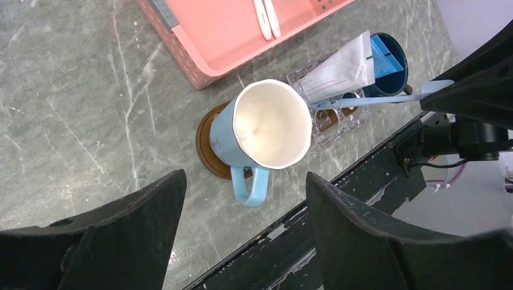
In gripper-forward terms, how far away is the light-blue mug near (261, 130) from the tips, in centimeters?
13.4 centimeters
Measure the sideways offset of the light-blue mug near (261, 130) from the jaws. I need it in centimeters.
1.1 centimeters to the right
